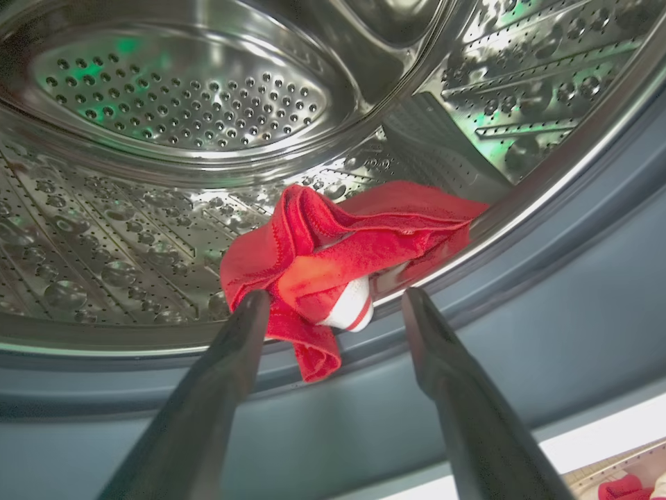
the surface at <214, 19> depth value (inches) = 12.8
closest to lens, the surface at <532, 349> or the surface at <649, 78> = surface at <649, 78>
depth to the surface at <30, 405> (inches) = 5.7
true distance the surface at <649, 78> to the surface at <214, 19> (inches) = 13.8
